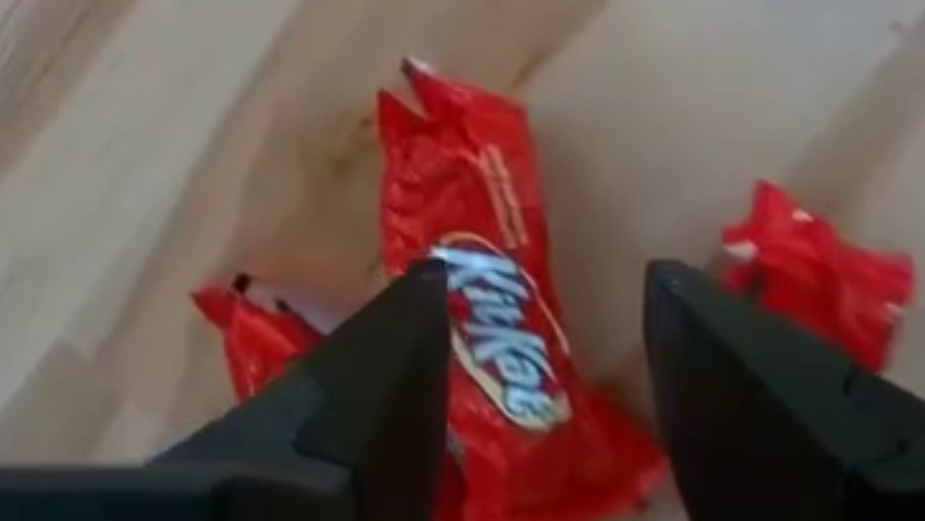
Input: Where along the depth axis is the red candy bar near (560, 458), counting from the camera (inches)? Roughly is fine. Spell it out.
Output: five inches
Input: Tell me if the tool tip is pointed at the red candy bar near (560, 458) with no more than 0.7 inches of miss. (Y/N)
Output: N
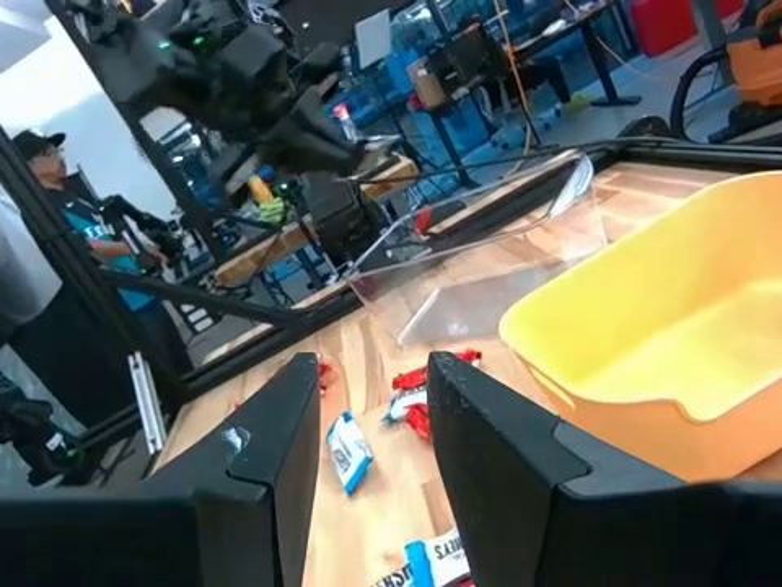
Input: Where along the depth axis is the orange basket near (685, 343), counting from the camera (inches)? Roughly is fine. Spell it out.
Output: fourteen inches
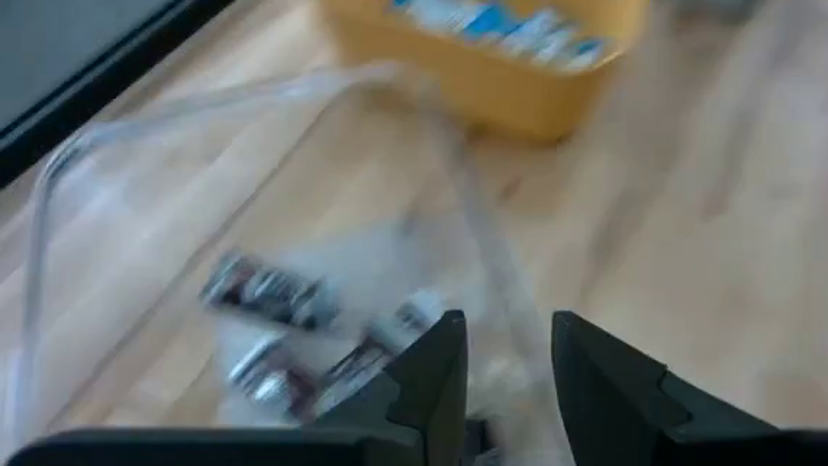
Input: Where along the depth axis is the orange bin near (511, 96), counting from the camera (inches)? Roughly is fine. Spell it out.
Output: eleven inches
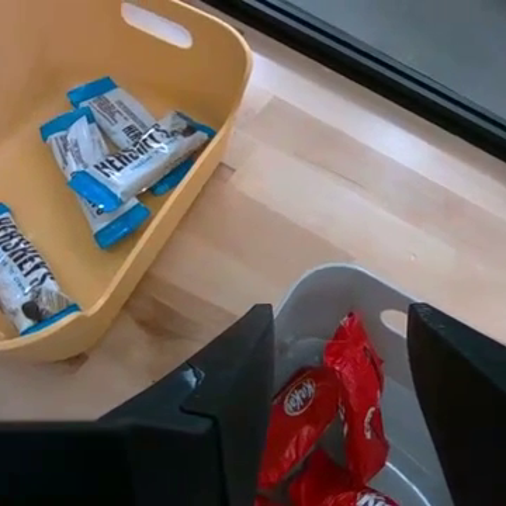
Input: Where along the depth axis is the grey basket near (335, 290), counting from the camera (inches)? Roughly is fine. Spell it out.
Output: eight inches
